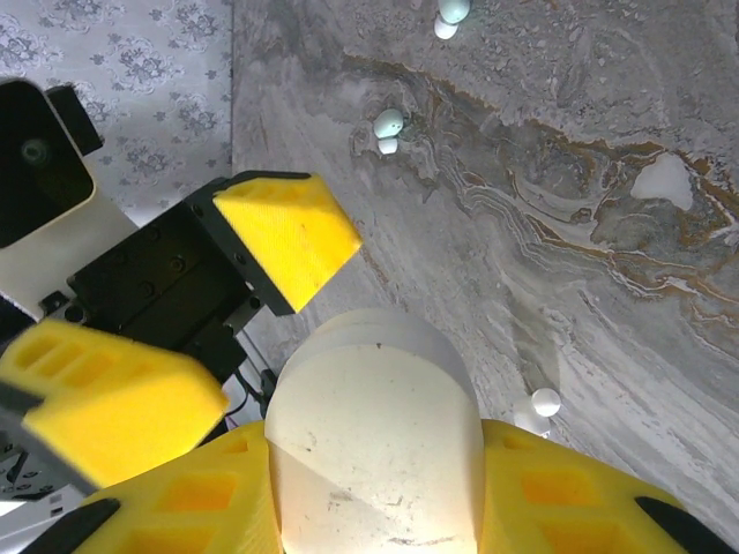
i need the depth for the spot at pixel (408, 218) About 0.290 m
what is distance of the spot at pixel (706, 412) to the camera About 0.157 m
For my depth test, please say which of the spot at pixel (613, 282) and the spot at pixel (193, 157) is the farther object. The spot at pixel (193, 157)
